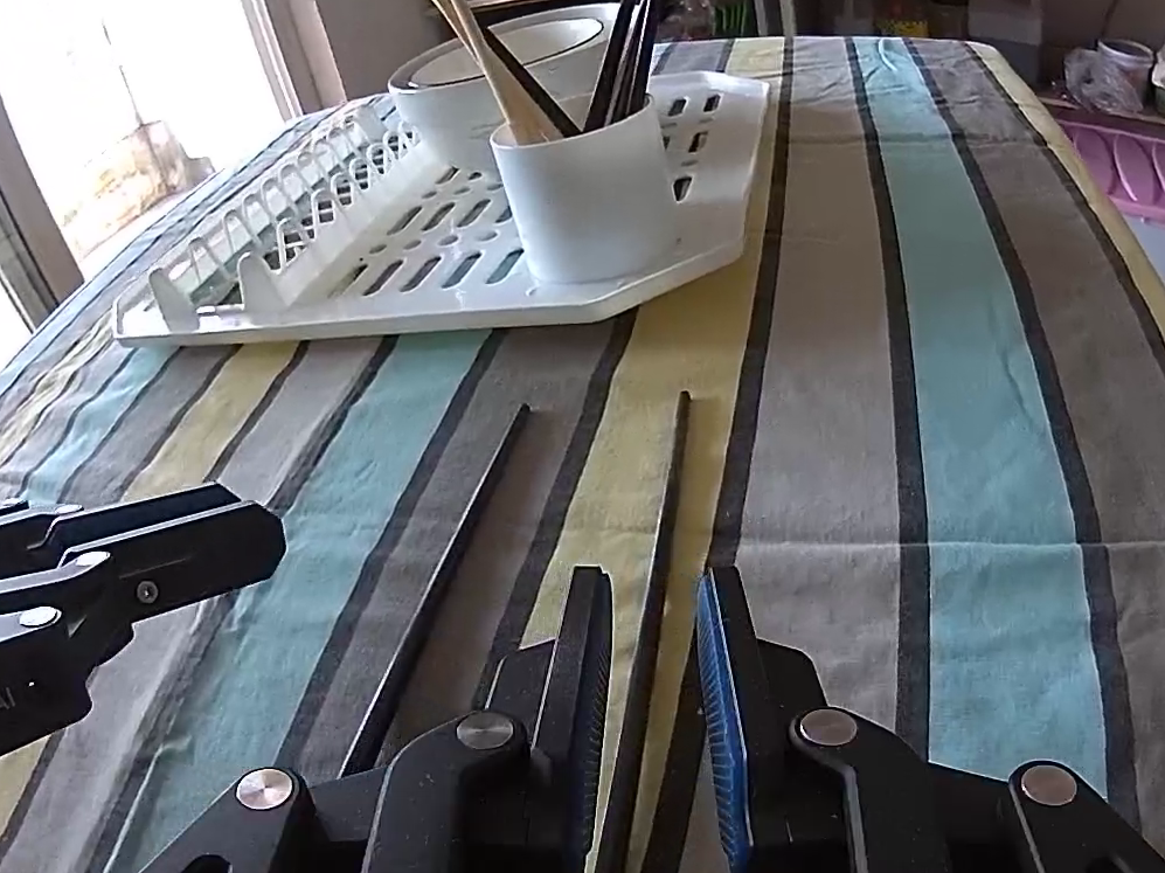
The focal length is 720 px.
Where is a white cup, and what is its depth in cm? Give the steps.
Position in the image: (591, 203)
Edge pixels: (512, 211), (672, 182)
Size in pixels = √((672 − 512)² + (211 − 182)²) = 163 px
Real size ≈ 6.3 cm
Distance from the camera = focal length × real size / size in pixels = 720 × 6.3 / 163 = 27.8 cm
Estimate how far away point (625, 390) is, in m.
0.246
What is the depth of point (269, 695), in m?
0.173
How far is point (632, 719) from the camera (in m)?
0.158
